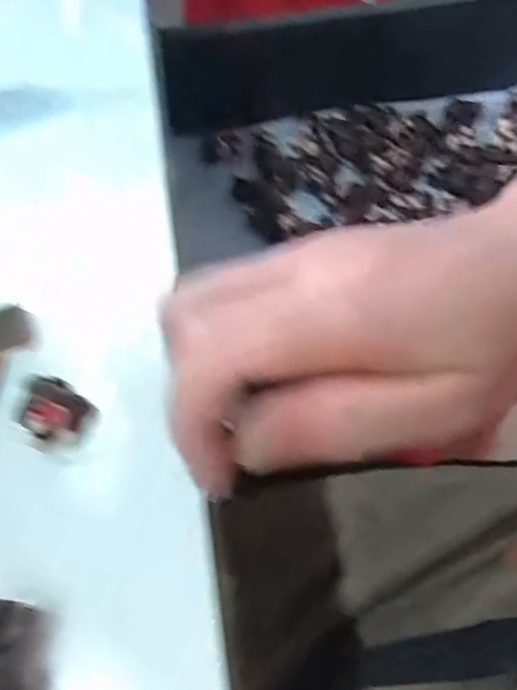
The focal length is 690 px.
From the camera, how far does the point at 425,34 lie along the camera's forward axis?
0.721 meters

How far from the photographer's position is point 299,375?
170mm

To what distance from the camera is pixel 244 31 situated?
2.277 feet

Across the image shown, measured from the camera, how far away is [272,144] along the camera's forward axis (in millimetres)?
749

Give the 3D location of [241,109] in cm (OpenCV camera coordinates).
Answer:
(-1.7, -24.8, 77.1)

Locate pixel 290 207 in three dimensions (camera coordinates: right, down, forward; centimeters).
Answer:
(3.2, -13.4, 70.3)

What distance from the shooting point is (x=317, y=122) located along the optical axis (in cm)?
76.6

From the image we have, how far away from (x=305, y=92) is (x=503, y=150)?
212 mm

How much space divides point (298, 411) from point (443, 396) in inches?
1.53

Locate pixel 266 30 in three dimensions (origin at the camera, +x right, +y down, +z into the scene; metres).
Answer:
(0.007, -0.294, 0.691)

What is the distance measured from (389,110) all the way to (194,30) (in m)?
0.218

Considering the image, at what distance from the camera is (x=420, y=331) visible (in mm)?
177

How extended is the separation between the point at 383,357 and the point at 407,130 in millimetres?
634

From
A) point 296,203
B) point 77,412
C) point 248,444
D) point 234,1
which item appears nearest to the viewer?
point 248,444

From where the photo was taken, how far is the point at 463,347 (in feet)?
0.585

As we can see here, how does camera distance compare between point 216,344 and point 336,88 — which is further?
point 336,88

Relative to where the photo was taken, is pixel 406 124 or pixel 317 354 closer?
pixel 317 354

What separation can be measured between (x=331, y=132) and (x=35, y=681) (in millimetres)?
664

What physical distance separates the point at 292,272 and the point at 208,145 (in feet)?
2.032

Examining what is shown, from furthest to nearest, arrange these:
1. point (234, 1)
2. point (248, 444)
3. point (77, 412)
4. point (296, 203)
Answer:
point (234, 1), point (296, 203), point (77, 412), point (248, 444)

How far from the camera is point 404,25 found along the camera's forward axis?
0.712 m

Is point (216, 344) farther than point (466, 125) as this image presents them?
No

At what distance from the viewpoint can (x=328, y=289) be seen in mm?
177
